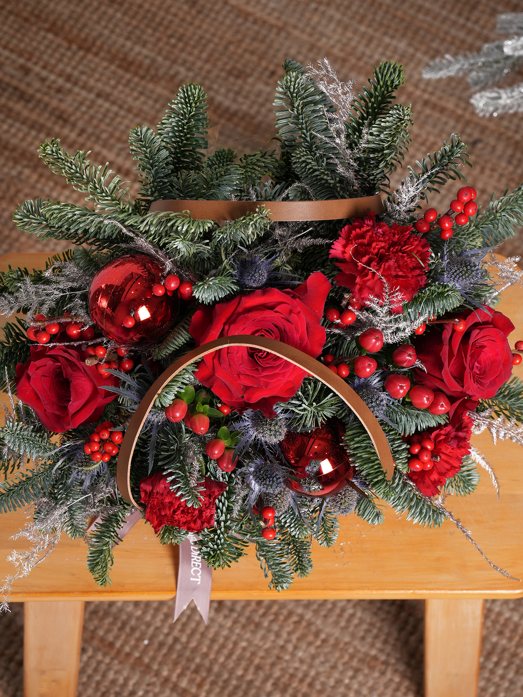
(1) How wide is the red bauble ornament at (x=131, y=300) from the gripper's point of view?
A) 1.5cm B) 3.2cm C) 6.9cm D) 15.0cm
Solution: C
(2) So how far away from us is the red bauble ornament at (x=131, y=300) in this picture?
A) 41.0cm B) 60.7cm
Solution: B
